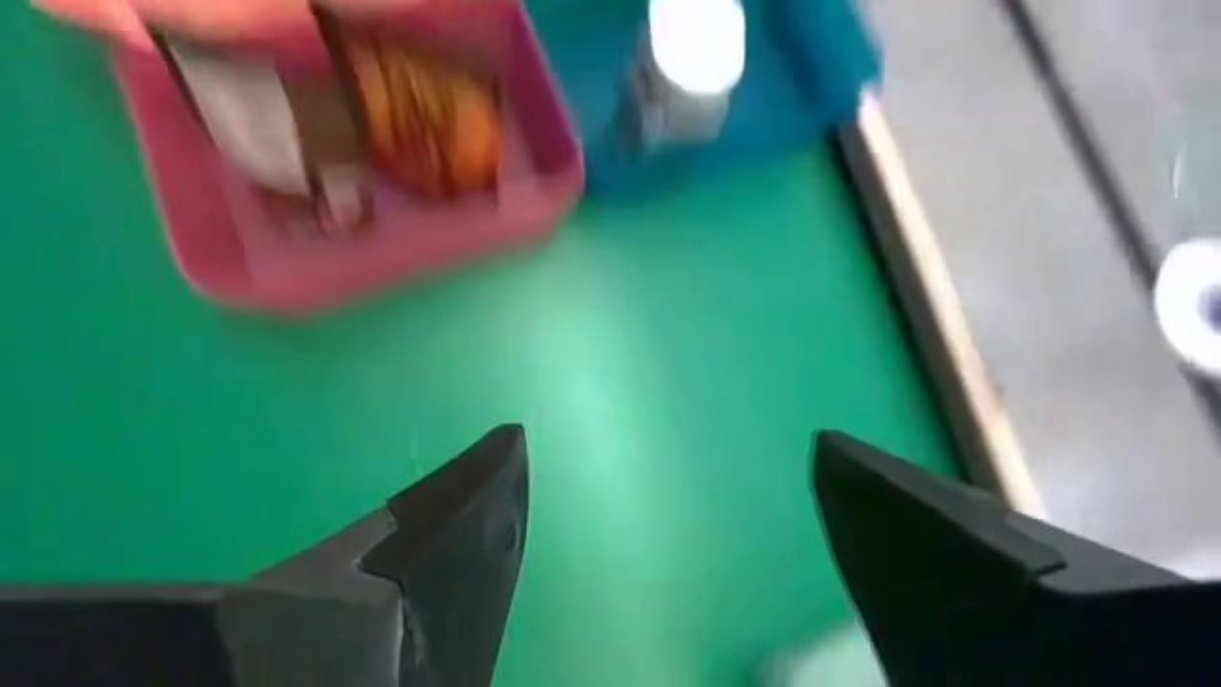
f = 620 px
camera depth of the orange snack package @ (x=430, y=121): 28.4 centimetres
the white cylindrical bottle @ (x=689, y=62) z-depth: 27.4 centimetres
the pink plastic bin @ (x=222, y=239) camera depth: 29.9 centimetres
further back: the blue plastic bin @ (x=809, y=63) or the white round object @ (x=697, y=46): the blue plastic bin
